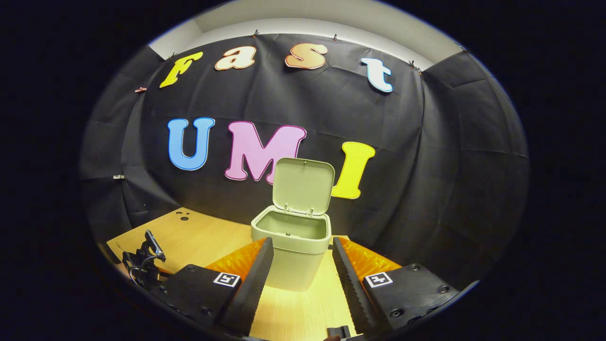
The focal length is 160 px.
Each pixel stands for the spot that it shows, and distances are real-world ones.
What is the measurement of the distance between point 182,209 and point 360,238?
1189mm

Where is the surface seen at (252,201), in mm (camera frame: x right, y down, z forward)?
(-257, 153, 722)

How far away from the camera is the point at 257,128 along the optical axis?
604mm

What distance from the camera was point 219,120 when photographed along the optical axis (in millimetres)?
577

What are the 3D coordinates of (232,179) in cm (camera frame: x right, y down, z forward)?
(-34.1, 2.3, 67.3)

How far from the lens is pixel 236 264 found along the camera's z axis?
0.087m

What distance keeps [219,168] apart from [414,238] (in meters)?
1.044

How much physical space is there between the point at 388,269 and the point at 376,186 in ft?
2.277

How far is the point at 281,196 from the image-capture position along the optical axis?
51.1cm

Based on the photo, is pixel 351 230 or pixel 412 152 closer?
pixel 412 152

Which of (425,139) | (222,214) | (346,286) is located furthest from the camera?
(222,214)

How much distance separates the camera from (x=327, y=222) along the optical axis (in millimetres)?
426

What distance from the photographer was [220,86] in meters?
0.528

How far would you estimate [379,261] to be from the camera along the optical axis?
3.50 inches

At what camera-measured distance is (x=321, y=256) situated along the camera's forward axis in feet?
1.020

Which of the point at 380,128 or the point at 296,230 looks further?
the point at 380,128

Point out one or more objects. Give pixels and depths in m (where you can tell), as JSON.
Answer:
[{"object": "pale ceiling strip", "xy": [307, 24]}, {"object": "green desktop bin", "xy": [292, 239], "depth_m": 0.300}]

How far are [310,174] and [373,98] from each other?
52.1 centimetres
